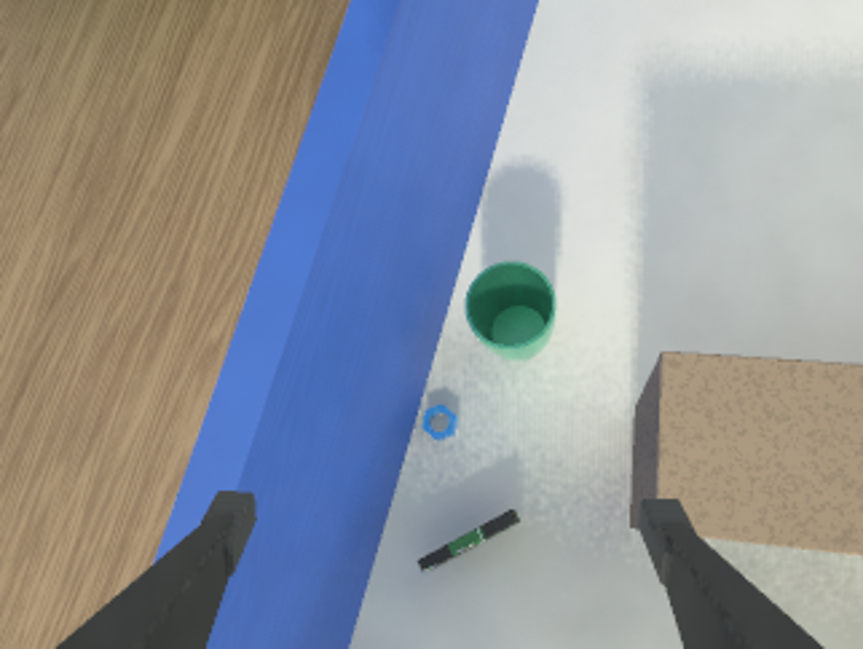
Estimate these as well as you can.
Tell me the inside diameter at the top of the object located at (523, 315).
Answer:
Roughly 0.046 m
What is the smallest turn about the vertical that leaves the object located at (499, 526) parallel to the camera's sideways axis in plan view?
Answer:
Roughly 27 degrees
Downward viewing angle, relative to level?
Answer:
Roughly 72 degrees
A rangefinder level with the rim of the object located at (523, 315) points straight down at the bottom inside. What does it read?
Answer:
Roughly 0.063 m
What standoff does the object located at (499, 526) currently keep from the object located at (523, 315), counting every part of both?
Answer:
Roughly 0.084 m
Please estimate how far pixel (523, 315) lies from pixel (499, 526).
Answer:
Roughly 0.131 m
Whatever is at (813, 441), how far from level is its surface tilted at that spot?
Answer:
Roughly 0 degrees
